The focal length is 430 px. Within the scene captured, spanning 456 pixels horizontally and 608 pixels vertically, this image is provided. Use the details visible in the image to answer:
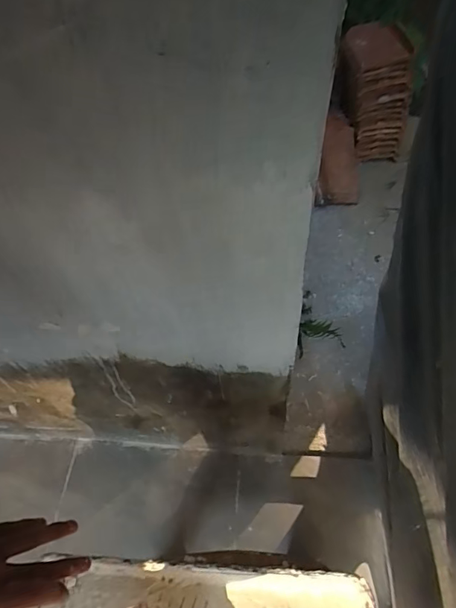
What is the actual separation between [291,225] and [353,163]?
1.25 m

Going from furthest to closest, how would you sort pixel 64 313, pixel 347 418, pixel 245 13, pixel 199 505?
pixel 347 418
pixel 199 505
pixel 64 313
pixel 245 13

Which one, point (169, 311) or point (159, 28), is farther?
point (169, 311)

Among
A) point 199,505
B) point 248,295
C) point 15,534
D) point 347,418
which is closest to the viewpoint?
point 15,534

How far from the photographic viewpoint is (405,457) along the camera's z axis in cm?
58.0

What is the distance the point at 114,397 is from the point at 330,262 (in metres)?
0.84

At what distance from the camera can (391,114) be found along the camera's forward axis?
145.1 centimetres

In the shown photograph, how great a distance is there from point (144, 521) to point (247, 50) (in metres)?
0.94

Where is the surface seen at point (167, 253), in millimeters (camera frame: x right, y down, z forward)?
(-67, -57, 475)

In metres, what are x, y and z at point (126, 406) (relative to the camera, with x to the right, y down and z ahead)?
(-0.204, 0.208, 0.862)

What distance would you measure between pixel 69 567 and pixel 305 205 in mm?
408

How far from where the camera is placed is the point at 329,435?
104.1 cm

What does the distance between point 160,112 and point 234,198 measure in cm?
10.3

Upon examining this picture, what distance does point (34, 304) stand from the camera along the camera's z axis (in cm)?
58.6

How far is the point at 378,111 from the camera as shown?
1452 mm

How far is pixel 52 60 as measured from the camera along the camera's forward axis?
0.31 meters

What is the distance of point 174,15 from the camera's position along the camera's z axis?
11.28 inches

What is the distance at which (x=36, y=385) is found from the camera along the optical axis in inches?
31.85

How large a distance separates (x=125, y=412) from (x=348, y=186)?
109.3 centimetres

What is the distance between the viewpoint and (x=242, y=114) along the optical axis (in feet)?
1.11

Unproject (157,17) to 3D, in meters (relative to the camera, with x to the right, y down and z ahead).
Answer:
(-0.047, -0.193, 0.288)

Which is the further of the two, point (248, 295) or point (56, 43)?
point (248, 295)

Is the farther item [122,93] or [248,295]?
[248,295]
